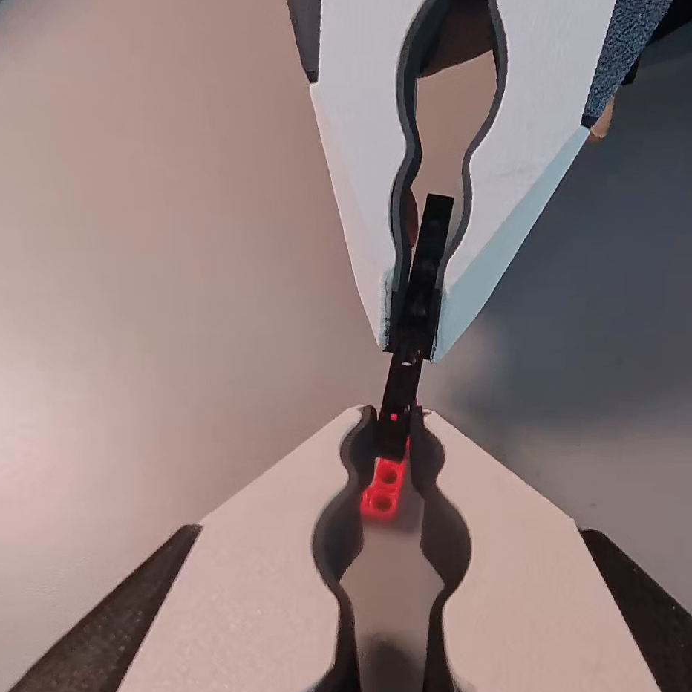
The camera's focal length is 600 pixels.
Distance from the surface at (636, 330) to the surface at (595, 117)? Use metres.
I'd say 0.082 metres.
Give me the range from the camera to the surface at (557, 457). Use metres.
It's roughly 0.170 metres from the lens.
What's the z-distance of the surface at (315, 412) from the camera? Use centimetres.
I'd say 18.4 centimetres.
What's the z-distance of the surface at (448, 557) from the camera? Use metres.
It's 0.099 metres away.
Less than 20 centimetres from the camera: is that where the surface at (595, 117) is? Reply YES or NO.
YES.
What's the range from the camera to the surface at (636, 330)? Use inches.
7.7 inches from the camera.
